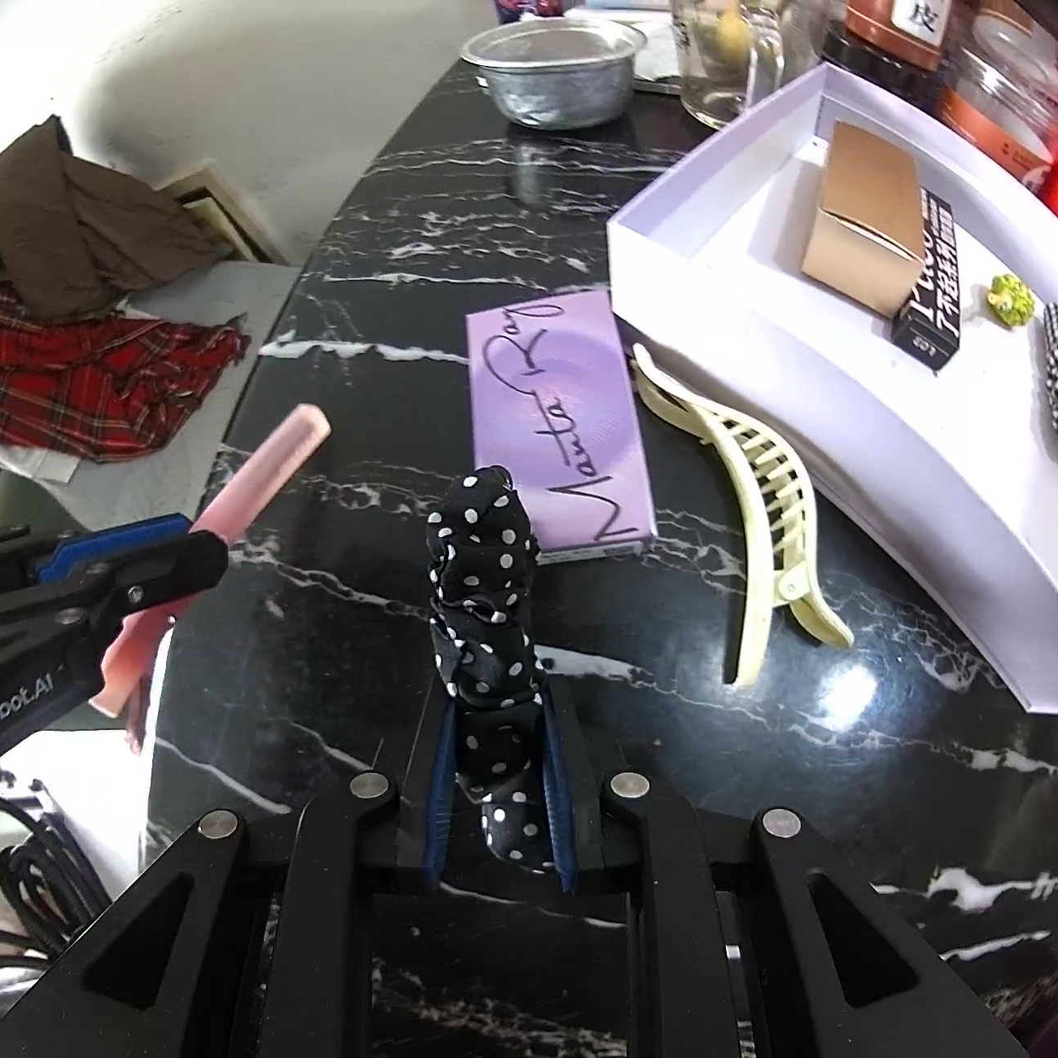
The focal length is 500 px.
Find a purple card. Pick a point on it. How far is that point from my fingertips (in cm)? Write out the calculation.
Where the fingertips would meet: at (503, 693), depth ~ 12.9 cm
Purple card: at (548, 365), depth ~ 15.1 cm
Forward = object depth - fingertip depth = 15.1 - 12.9 = 2.2 cm
Right of the fingertips ~ 1.4 cm
Down from the fingertips ~ -9.7 cm
Total distance = sqrt(forward**2 + right**2 + down**2) = sqrt(2.2**2 + 1.4**2 + (-9.7)**2) = 10.0 cm
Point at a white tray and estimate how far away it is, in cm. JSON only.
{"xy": [728, 211], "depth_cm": 15.6}
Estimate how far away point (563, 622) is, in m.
0.151
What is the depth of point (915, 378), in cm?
13.5
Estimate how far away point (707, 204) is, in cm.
14.0
